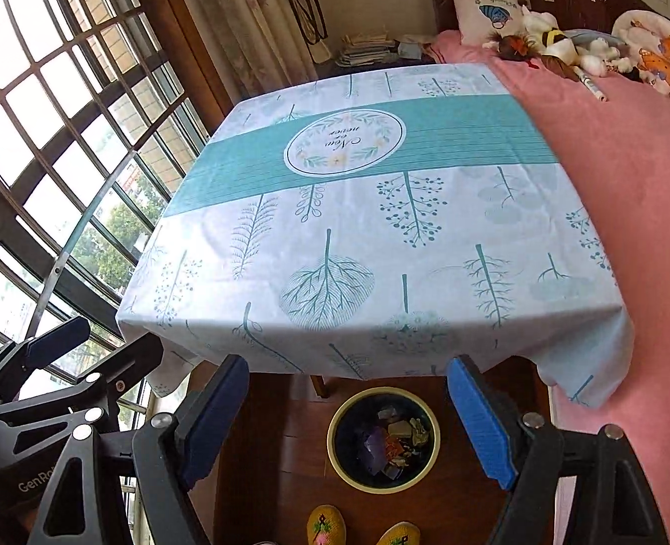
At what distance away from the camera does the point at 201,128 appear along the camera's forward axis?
39.28 inches

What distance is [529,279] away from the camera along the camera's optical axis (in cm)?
26.1

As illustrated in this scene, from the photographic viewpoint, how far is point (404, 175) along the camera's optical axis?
1.278ft

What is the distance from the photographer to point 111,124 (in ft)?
1.966

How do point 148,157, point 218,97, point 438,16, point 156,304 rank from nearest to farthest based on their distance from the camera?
1. point 156,304
2. point 148,157
3. point 218,97
4. point 438,16

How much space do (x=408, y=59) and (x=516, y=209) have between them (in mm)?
1182

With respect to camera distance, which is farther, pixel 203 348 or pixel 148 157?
pixel 148 157

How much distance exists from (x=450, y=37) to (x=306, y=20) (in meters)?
0.663

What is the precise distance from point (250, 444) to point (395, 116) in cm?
100.8

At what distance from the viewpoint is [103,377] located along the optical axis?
9.8 centimetres

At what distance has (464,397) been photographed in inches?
3.90

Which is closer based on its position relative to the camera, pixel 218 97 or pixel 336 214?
pixel 336 214

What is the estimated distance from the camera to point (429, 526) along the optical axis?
60.1 centimetres

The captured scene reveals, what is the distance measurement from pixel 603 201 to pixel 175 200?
839mm

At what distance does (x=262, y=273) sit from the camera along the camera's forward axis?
359 millimetres

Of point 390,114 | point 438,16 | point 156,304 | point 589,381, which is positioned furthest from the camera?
point 438,16

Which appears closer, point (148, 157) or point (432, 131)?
point (432, 131)

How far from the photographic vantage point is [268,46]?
94.3cm

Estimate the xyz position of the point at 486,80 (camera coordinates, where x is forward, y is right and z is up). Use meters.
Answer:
(0.509, 0.321, 0.415)

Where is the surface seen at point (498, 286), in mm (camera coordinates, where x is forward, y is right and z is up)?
(268, 157, -13)

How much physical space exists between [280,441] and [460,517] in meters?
0.595

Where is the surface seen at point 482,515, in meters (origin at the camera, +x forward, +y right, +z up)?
(0.573, 0.392, -0.670)

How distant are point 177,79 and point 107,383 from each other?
3.713 ft
